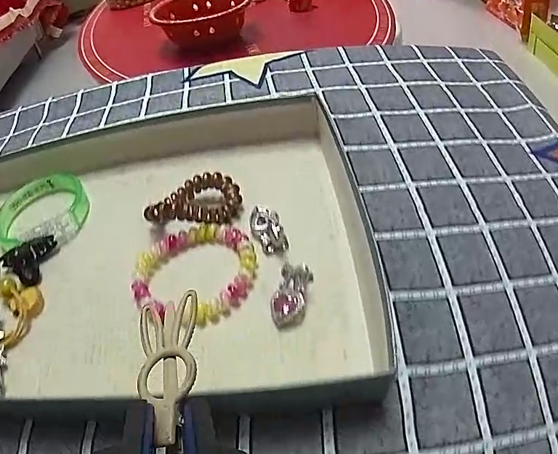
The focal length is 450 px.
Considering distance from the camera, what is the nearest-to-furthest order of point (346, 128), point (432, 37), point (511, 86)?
point (346, 128) → point (511, 86) → point (432, 37)

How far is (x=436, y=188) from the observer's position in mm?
296

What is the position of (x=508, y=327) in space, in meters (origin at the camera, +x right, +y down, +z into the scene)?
(0.130, 0.048, 0.221)

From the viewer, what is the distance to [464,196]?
0.288 m

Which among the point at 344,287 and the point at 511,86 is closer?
the point at 344,287

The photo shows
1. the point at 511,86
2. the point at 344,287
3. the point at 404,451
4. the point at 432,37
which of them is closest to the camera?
the point at 404,451

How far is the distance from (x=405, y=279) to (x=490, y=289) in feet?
0.174

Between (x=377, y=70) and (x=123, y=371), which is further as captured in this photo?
(x=377, y=70)

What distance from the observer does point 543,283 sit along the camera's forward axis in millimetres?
238

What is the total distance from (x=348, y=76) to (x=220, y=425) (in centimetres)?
32.6

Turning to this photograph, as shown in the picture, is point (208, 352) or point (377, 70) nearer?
point (208, 352)

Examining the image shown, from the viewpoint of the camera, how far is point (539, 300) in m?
0.231

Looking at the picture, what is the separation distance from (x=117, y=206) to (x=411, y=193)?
0.202m

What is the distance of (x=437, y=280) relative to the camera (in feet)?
0.804

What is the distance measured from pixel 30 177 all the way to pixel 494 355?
1.165 feet

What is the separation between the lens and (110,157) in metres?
0.326

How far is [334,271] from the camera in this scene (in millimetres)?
252

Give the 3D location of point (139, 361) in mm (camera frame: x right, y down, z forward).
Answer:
(-72, 70, 217)

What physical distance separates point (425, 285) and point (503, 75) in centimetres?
28.4

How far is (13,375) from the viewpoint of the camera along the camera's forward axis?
213mm

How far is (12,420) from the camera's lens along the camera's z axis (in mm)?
195

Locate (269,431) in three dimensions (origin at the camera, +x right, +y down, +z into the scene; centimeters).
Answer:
(-0.1, 9.3, 19.2)

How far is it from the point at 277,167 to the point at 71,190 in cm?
15.6
